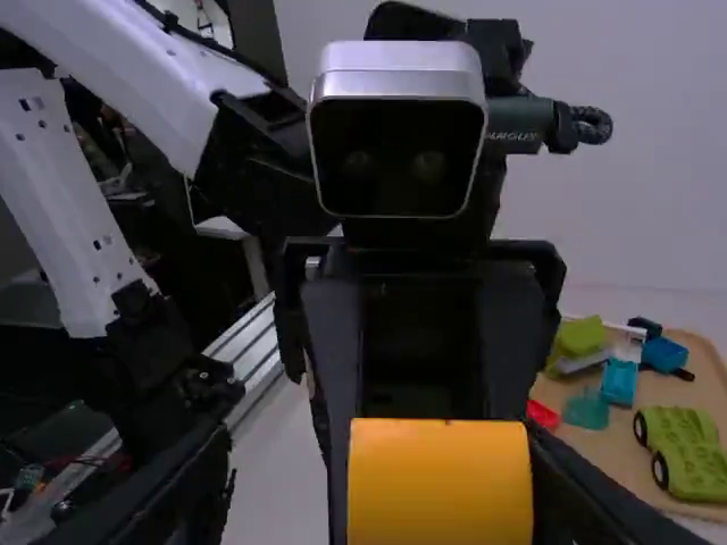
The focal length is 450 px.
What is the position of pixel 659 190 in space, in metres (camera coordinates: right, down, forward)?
(0.405, -0.121, 0.607)

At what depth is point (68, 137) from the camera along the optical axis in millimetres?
327

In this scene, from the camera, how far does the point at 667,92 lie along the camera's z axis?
1.830 feet

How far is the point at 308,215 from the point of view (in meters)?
0.217

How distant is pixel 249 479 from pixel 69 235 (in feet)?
0.930

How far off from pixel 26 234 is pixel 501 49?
357mm

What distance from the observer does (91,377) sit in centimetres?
36.9

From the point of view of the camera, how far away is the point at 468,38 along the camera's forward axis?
0.115 m

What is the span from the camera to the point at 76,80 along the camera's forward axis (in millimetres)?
250

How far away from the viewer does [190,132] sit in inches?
8.95

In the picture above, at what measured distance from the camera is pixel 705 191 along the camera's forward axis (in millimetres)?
587

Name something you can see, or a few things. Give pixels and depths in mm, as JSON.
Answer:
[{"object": "bright-blue block", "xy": [618, 383], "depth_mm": 467}, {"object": "plain light-green block", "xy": [579, 336], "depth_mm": 488}]

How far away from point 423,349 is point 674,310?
611mm

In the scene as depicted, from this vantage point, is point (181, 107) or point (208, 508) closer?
point (208, 508)

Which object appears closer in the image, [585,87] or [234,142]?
[234,142]

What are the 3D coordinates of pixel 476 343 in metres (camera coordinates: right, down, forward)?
(0.033, 0.020, 0.132)

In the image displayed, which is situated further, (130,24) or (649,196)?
(649,196)

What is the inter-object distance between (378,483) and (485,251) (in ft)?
0.319
